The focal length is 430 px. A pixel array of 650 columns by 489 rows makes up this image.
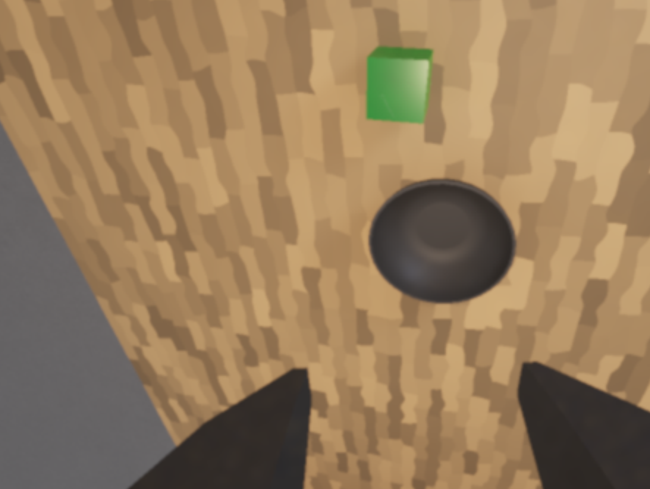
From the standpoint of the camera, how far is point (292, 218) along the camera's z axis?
48.5 cm

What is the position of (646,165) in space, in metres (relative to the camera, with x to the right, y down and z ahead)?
(0.275, -0.067, 0.350)

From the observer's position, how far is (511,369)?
1.688 ft

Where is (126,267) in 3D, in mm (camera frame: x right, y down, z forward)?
(-260, 34, 605)

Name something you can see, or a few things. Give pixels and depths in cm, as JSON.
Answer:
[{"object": "bowl", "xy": [442, 241], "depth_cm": 44.2}, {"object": "block", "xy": [398, 84], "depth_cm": 33.3}]

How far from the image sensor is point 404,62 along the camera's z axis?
32.4 cm

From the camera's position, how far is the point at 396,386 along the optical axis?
1.936 feet

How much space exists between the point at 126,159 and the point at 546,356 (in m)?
0.529

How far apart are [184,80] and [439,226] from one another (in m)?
0.283

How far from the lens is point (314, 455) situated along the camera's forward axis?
747mm

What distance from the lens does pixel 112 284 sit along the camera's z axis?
63.2 centimetres

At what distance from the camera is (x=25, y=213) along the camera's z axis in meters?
1.926

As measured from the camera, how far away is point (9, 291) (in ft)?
7.462
